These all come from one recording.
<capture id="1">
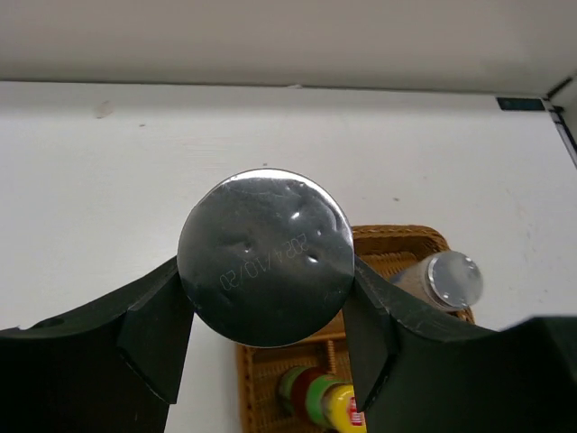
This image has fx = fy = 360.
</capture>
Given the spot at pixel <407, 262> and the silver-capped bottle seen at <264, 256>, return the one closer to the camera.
The silver-capped bottle seen at <264, 256>.
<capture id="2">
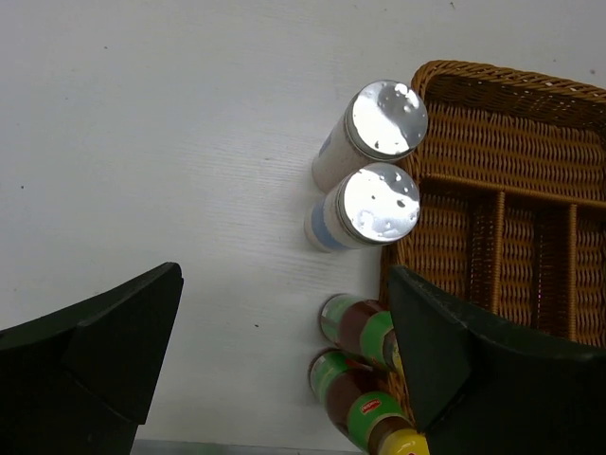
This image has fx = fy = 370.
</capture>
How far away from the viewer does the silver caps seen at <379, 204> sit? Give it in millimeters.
257 millimetres.
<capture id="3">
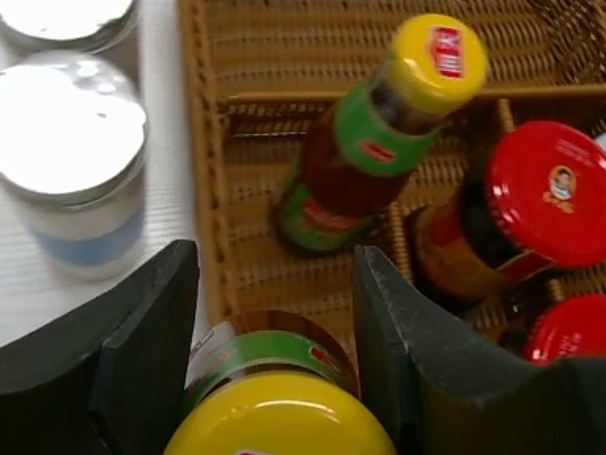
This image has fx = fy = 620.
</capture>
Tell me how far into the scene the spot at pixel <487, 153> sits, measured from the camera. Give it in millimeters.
270 millimetres.
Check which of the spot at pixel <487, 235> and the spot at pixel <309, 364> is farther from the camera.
The spot at pixel <487, 235>.
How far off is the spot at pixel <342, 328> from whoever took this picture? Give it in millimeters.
93 millimetres.
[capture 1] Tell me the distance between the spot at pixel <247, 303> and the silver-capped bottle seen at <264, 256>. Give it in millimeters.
16 millimetres.
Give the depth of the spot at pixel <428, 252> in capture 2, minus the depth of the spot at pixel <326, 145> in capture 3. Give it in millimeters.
150 millimetres.
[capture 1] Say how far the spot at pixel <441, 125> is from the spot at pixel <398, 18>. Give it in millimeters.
206 millimetres.
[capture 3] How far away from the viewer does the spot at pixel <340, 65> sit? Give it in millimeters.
414 millimetres.
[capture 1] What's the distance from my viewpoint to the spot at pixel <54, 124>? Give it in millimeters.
505 millimetres.
